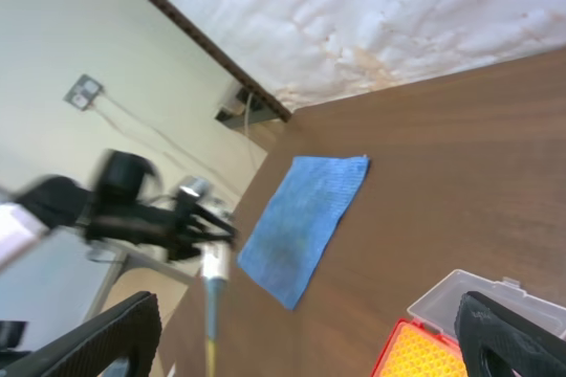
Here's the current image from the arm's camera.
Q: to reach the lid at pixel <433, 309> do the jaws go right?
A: Yes
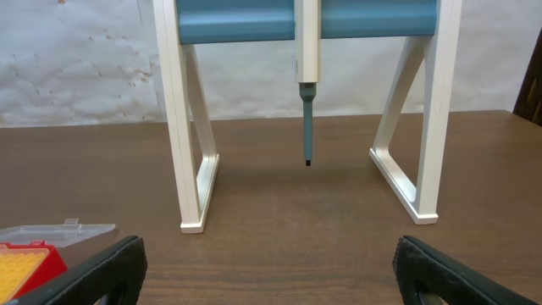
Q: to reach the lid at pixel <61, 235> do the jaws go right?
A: No
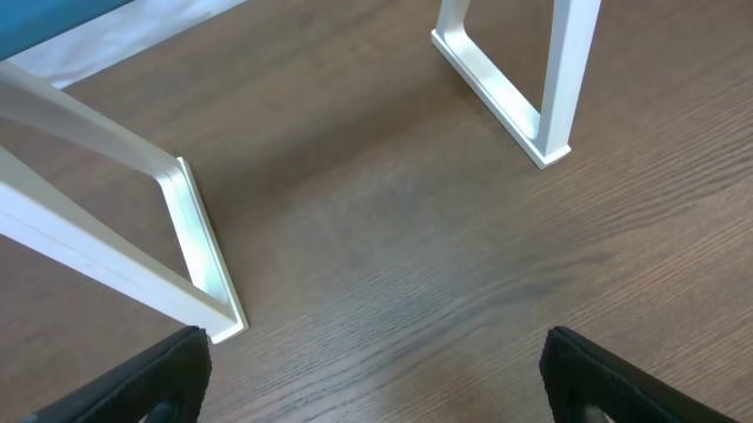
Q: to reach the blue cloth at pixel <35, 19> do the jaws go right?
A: No
